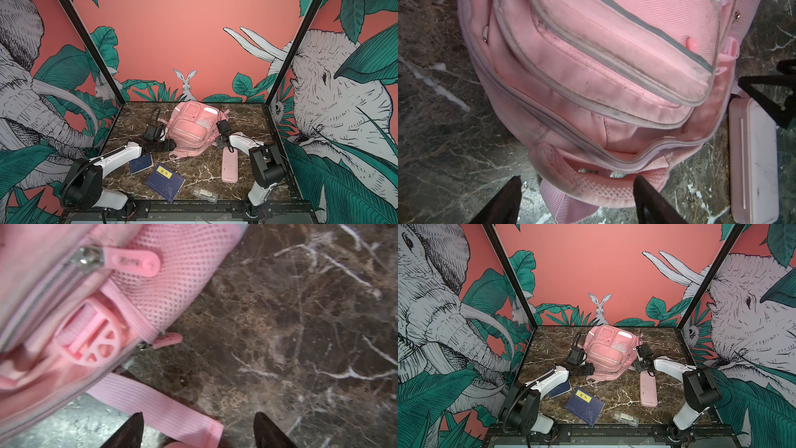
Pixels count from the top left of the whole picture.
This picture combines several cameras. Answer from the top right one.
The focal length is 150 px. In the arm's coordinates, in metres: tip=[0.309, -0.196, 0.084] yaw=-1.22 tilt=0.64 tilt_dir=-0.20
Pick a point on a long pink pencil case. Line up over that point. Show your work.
Long pink pencil case: pixel (753, 161)
Going straight down, the gripper lands at: (566, 175)
Error right in the image ~ 0.325 m
Error up in the image ~ -0.037 m, ignoring height (the point only appears above the landing spot because of the viewpoint)
Image right, in the arm's axes = (cos(yaw), sin(yaw)) = (cos(-1.22), sin(-1.22)) = (0.344, -0.939)
Image up, in the arm's axes = (-sin(yaw), cos(yaw)) = (0.939, 0.344)
Move = error right * image right + error up * image up = 0.325 * (0.344, -0.939) + (-0.037) * (0.939, 0.344) = (0.077, -0.318) m
New position = tip + move = (0.309, -0.196) + (0.077, -0.318) = (0.386, -0.514) m
Distance to move = sqrt(0.077**2 + (-0.318)**2) = 0.327 m
Already lined up (within 0.02 m)? 0.327 >= 0.02, so no
